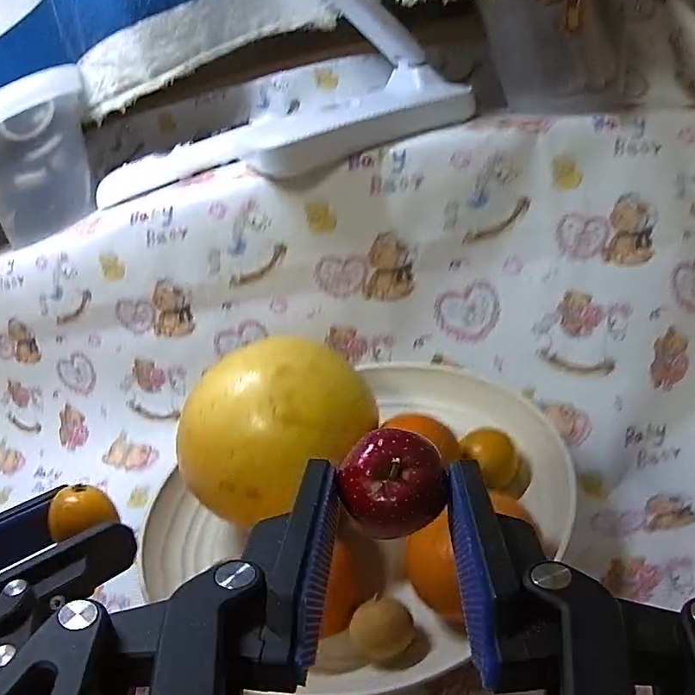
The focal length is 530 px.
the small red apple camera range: 12 cm
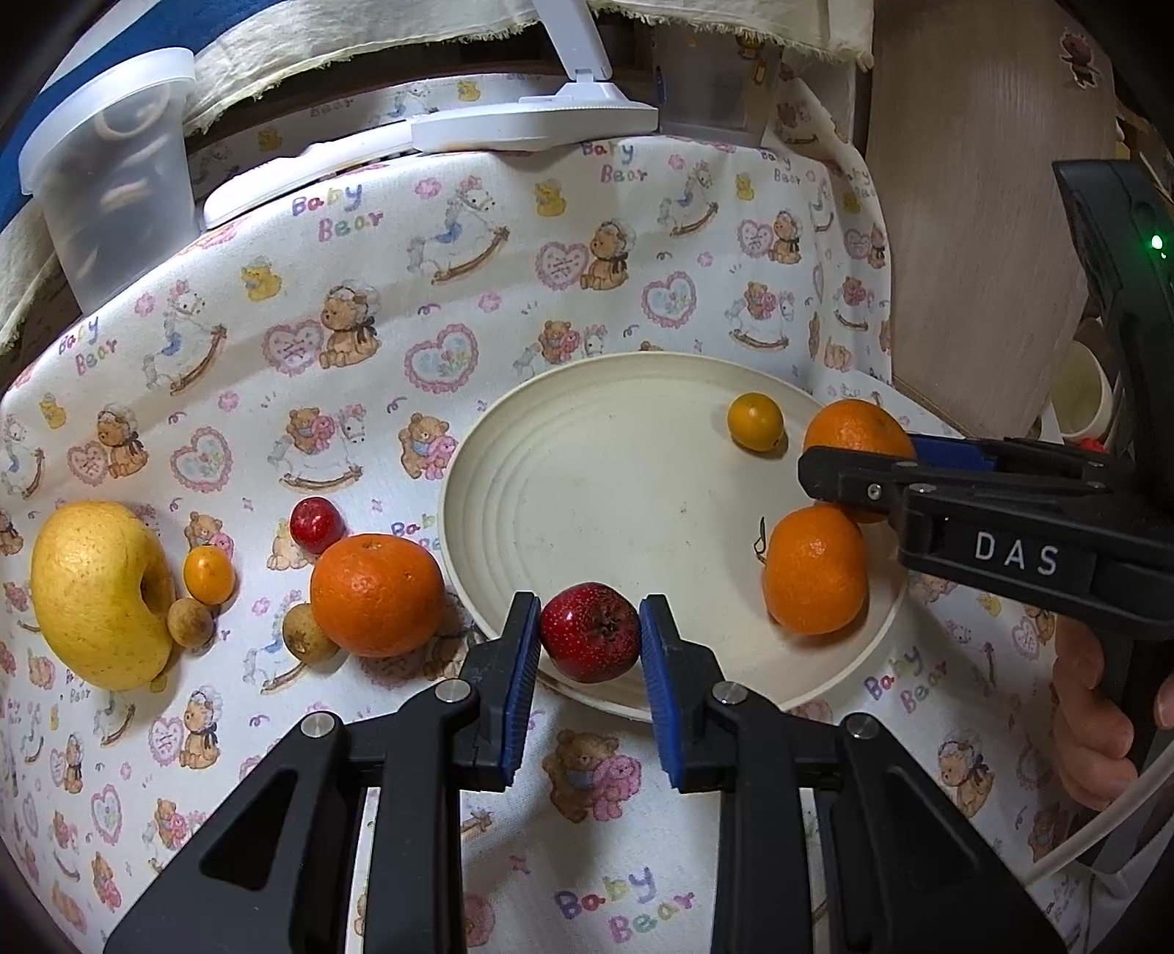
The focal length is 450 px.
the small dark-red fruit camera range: 10 cm
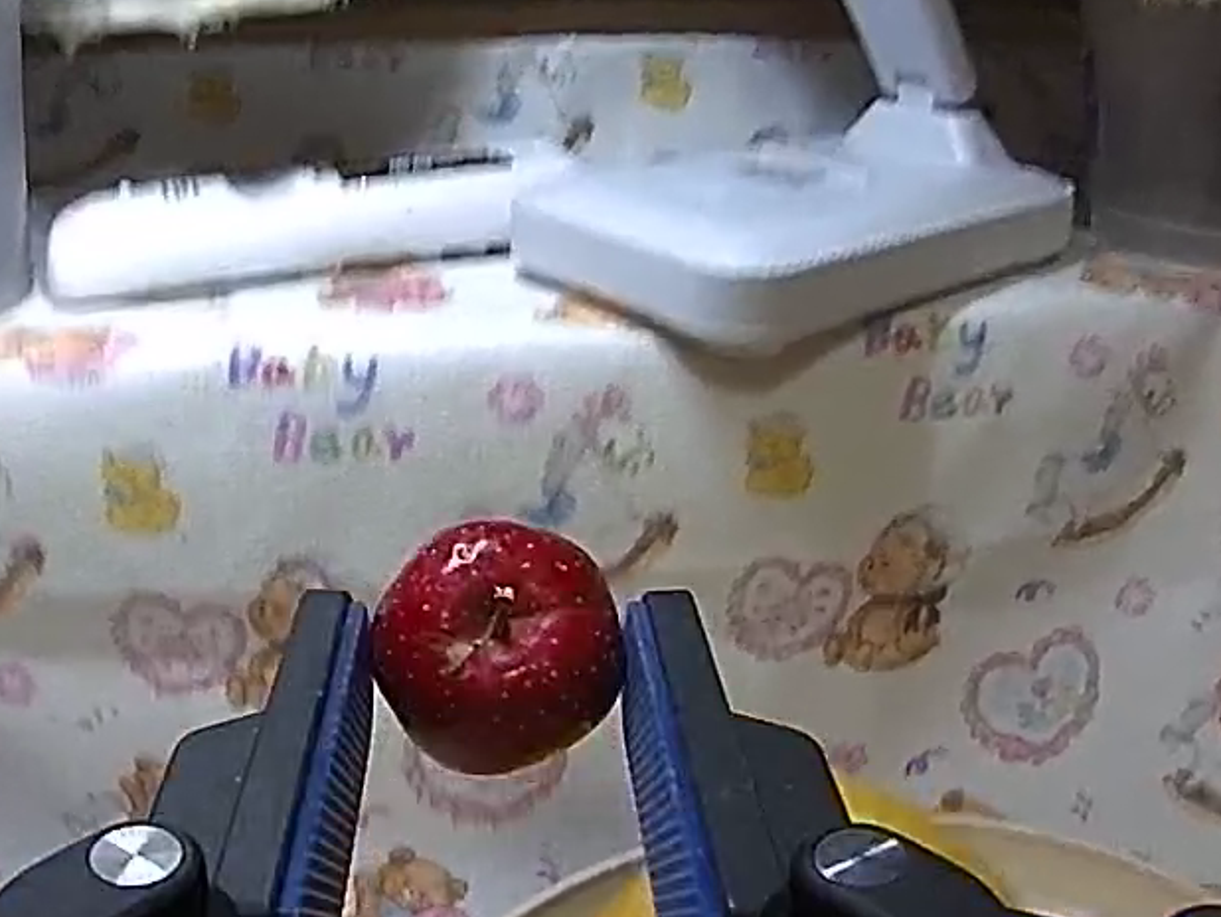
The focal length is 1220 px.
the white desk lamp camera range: 25 cm
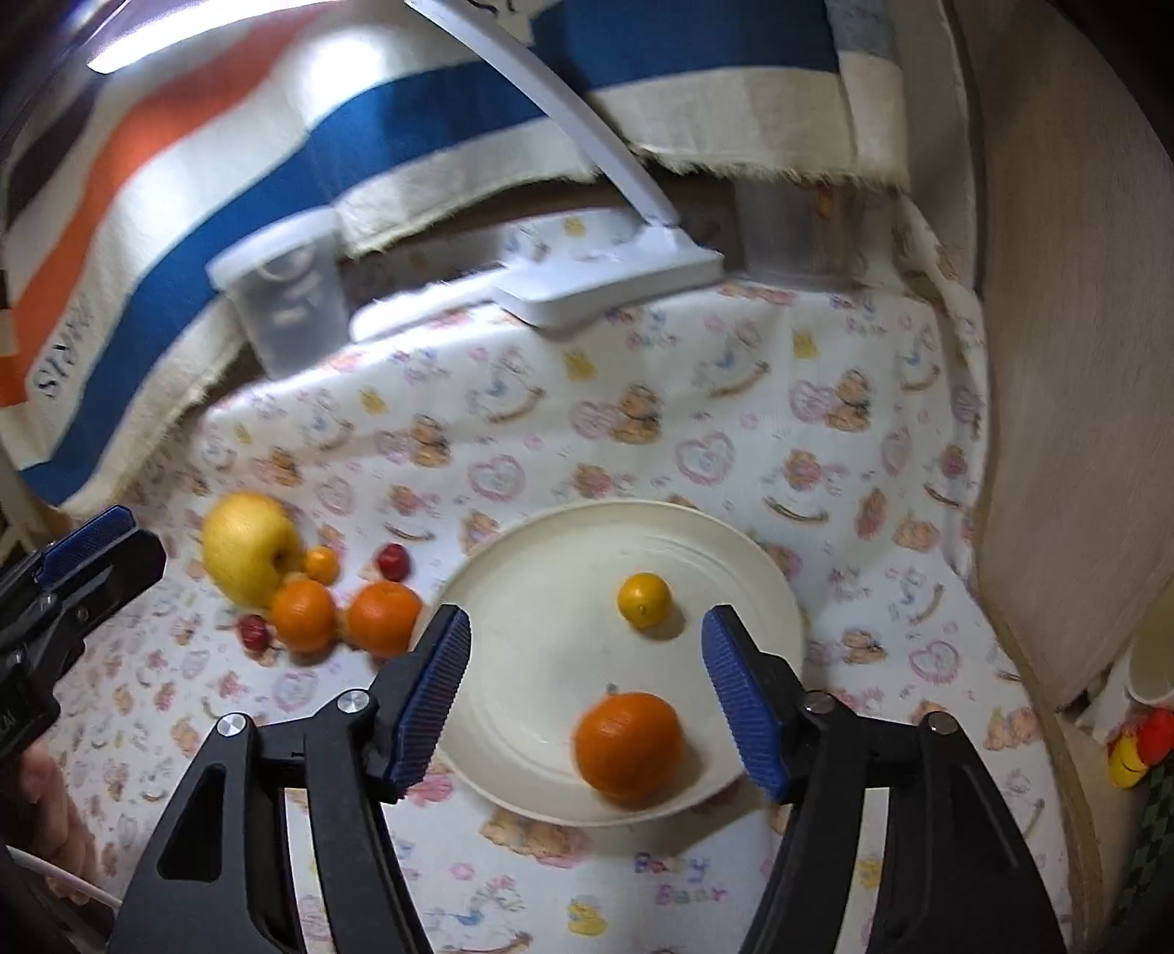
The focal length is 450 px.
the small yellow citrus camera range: 22 cm
